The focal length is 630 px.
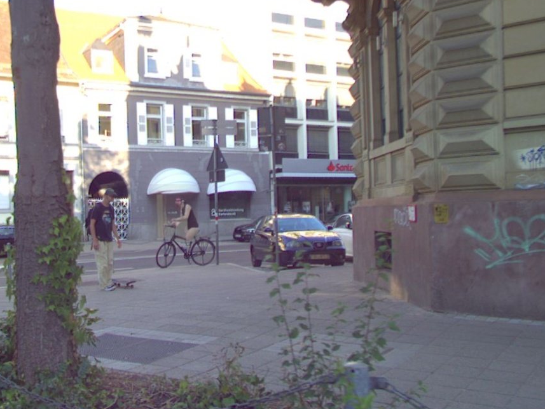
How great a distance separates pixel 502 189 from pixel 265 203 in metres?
32.5

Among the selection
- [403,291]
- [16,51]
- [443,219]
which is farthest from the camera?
[403,291]

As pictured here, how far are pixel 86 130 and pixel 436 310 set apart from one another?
27530mm

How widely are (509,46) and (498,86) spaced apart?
0.43 m

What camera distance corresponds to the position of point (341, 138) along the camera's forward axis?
162 ft

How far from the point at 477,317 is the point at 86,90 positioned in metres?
28.5

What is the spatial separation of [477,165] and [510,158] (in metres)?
0.32

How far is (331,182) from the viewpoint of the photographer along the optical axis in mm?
42874

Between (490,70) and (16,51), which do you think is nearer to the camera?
(16,51)

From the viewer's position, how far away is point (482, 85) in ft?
23.9

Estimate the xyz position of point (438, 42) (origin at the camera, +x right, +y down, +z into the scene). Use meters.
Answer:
(1.76, -1.74, 7.55)

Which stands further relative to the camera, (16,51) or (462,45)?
(462,45)

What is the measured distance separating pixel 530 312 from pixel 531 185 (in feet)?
4.10

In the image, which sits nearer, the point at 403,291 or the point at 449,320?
the point at 449,320

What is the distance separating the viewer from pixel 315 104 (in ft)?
146

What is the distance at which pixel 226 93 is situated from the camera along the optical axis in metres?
37.3

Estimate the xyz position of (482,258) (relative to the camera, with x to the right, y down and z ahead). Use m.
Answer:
(2.12, 0.55, 7.25)

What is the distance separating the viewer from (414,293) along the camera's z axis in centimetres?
823

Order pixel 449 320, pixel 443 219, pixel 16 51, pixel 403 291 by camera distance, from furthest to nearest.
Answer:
pixel 403 291 > pixel 443 219 > pixel 449 320 > pixel 16 51

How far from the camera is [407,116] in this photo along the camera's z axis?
9210mm

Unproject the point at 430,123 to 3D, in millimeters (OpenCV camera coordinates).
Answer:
(1694, -872, 7623)

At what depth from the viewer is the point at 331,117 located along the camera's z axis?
4331 centimetres

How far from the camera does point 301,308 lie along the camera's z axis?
7969 mm
